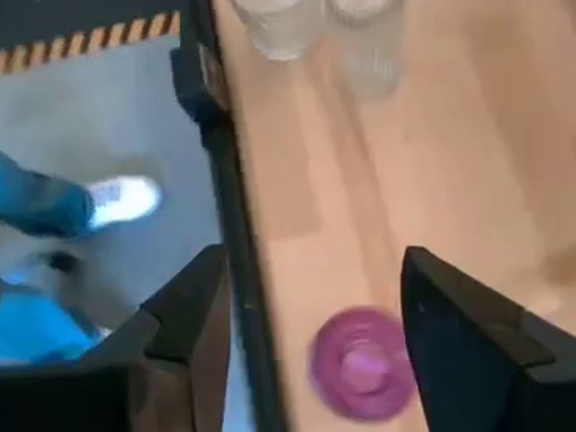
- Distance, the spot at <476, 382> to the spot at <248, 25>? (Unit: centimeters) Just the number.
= 34.2
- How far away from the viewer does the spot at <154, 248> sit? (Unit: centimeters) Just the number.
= 123.8
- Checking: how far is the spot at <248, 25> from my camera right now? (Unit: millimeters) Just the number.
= 366
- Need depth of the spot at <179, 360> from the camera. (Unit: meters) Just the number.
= 0.062
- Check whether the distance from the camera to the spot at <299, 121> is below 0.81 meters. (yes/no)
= yes
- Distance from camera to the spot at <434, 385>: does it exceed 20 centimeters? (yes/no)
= no
